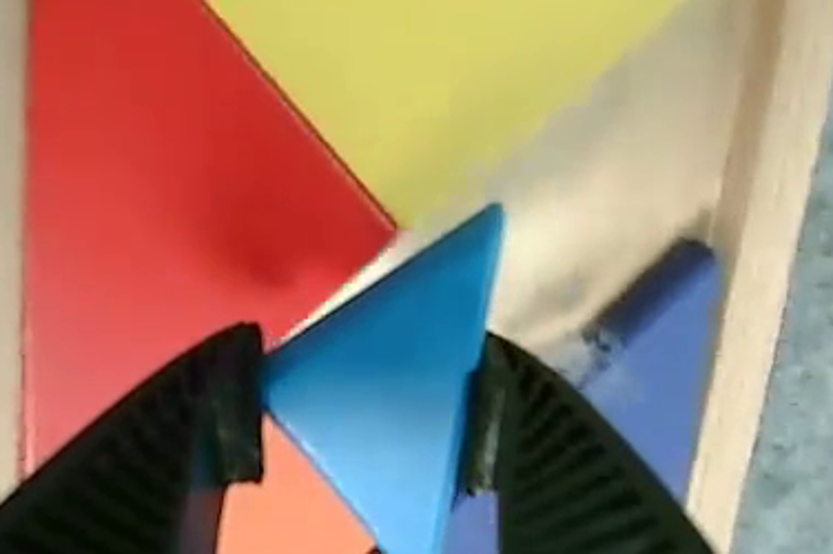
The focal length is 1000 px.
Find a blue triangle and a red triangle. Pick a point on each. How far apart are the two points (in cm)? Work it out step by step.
Blue triangle: pixel (366, 388), depth ≈ 11.3 cm
Red triangle: pixel (189, 211), depth ≈ 12.8 cm
Difference in the image plane ≈ 3.0 cm
Depth difference = 12.8 - 11.3 = 1.5 cm
Distance = √(difference in the image plane² + depth difference²) = √(3.0² + 1.5²) = 3.4 cm
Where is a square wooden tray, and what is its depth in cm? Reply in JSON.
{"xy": [694, 138], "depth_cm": 15.1}
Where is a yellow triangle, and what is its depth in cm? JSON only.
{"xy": [428, 1], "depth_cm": 12.9}
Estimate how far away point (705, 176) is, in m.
0.152
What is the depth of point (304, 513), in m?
0.145
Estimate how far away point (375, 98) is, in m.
0.130
